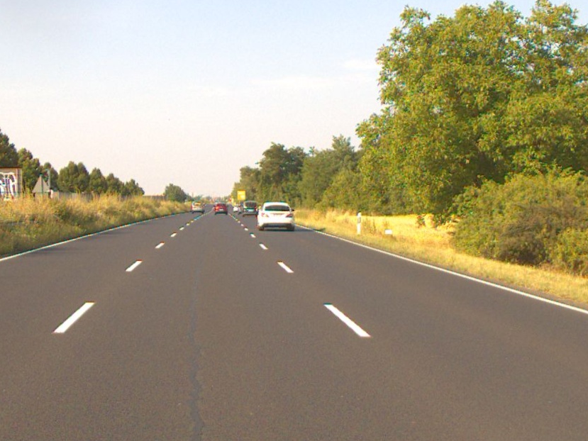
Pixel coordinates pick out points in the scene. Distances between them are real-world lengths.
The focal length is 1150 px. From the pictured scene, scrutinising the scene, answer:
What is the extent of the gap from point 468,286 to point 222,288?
4.47 meters

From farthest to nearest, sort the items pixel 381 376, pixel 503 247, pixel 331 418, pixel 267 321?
pixel 503 247, pixel 267 321, pixel 381 376, pixel 331 418

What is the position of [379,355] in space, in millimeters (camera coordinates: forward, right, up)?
(11419, 837, -1274)

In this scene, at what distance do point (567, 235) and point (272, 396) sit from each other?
2393 centimetres

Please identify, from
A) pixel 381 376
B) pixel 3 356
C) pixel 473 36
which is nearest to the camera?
pixel 381 376

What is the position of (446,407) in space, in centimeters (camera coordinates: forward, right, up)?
(861, 113, -132)

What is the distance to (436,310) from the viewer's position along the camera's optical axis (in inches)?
636

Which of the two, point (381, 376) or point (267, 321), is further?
point (267, 321)

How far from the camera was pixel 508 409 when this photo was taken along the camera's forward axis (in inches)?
341

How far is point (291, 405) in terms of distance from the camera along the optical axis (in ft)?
28.1

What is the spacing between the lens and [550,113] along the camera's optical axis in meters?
40.9

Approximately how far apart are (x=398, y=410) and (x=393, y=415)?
0.33 m

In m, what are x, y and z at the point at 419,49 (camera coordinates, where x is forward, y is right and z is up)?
(42.78, 4.64, 6.08)

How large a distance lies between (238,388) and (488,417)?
2.03 metres

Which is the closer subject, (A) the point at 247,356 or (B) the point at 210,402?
(B) the point at 210,402

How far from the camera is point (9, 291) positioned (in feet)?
61.6

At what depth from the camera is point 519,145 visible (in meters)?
41.4

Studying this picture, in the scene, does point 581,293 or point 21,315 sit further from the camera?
point 581,293

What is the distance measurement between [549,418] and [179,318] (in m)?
7.09

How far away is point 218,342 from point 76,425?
181 inches

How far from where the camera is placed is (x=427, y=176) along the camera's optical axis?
1612 inches

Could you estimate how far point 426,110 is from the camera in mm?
40456

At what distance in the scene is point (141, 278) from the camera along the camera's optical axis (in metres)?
21.9
